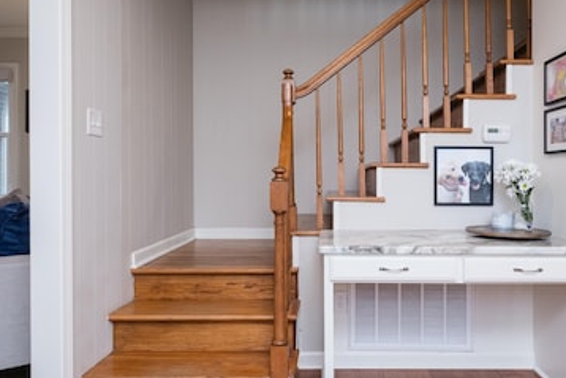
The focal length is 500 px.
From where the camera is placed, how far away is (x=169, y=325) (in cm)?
268

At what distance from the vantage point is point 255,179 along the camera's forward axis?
407 centimetres

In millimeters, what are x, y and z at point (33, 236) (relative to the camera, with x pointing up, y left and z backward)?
(-191, 1021, -2249)

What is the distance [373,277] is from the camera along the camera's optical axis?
2.21 m

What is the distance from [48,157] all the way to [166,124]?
1.30 m

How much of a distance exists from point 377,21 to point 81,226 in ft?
8.77

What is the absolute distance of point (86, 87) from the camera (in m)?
2.40

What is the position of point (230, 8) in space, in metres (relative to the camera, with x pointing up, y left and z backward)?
(1.45, 0.41, -4.02)

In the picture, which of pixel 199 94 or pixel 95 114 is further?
pixel 199 94

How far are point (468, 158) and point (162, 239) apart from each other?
79.7 inches

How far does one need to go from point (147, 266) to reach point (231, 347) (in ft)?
2.32

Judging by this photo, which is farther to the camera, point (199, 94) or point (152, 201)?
point (199, 94)

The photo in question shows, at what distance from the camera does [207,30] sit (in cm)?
404

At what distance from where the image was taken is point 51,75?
2.21 meters

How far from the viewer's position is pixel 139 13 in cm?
300

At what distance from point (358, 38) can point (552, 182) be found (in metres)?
2.03

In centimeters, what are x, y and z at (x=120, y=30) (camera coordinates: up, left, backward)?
(85, 85, -275)

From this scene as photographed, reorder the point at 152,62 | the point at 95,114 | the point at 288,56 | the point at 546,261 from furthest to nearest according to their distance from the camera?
the point at 288,56
the point at 152,62
the point at 95,114
the point at 546,261

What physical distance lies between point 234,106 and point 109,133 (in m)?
1.52

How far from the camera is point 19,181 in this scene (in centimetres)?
533

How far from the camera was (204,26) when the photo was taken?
4.05m

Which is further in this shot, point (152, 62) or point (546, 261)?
point (152, 62)

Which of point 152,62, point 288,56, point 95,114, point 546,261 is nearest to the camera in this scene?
point 546,261
